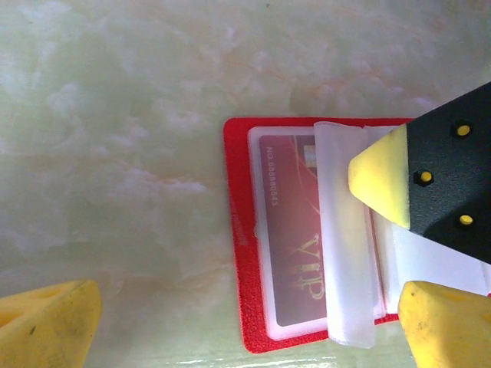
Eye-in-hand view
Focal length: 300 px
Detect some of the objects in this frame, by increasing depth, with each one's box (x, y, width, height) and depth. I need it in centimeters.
- red card holder: [223, 117, 187, 236], 13.2 cm
- red VIP card: [224, 117, 186, 236], 14.0 cm

